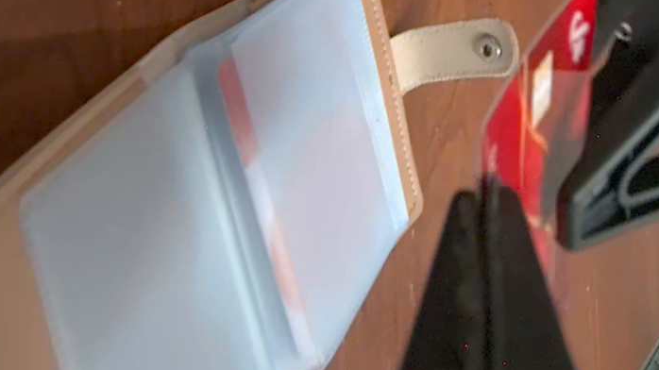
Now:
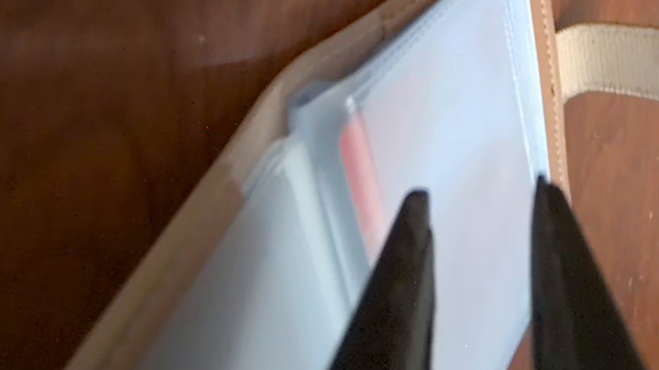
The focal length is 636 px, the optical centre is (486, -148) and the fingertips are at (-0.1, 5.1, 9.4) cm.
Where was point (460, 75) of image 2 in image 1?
[310, 48]
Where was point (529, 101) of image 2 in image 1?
[366, 77]
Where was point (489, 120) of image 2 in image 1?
[333, 85]
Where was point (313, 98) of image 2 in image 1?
[198, 44]
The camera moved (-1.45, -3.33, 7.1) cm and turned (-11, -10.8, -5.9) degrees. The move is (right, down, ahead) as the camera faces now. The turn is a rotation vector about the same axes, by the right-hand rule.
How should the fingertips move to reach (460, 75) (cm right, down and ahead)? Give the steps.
In image 1: (310, 48)
Lens distortion: small
Without the rotation = (310, 48) rotated by (11, 10.8, 5.9) degrees = (427, -96)
Disparity in y = -96 - 75 = -171 px
Pixels from centre = -96 - (-148) = 52 px
Depth = (focal length × move down - pixels from centre × move ahead) / disparity = (636 × (-3.33) - 52 × 7.1) / (-171) = (-2117.88 - 369.2) / (-171) = -2487.08 / (-171) = 14.5 cm
Right of the camera ≈ -0.6 cm
Down from the camera ≈ 4.8 cm
From the fingertips = (right, down, depth) - fingertips = (-0.6, 4.8, 14.5) - (-0.1, 5.1, 9.4) = (-0.5, -0.3, 5.1) cm
Between the fingers? no
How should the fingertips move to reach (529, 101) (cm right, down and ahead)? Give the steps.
In image 1: (366, 77)
Lens distortion: small
Without the rotation = (366, 77) rotated by (11, 10.8, 5.9) degrees = (475, -63)
Disparity in y = -63 - 101 = -164 px
Pixels from centre = -63 - (-148) = 85 px
Depth = (focal length × move down - pixels from centre × move ahead) / disparity = (636 × (-3.33) - 85 × 7.1) / (-164) = (-2117.88 - 603.5) / (-164) = -2721.38 / (-164) = 16.6 cm
Right of the camera ≈ 1.1 cm
Down from the camera ≈ 6.1 cm
From the fingertips = (right, down, depth) - fingertips = (1.1, 6.1, 16.6) - (-0.1, 5.1, 9.4) = (1.2, 1.0, 7.2) cm
Between the fingers? no
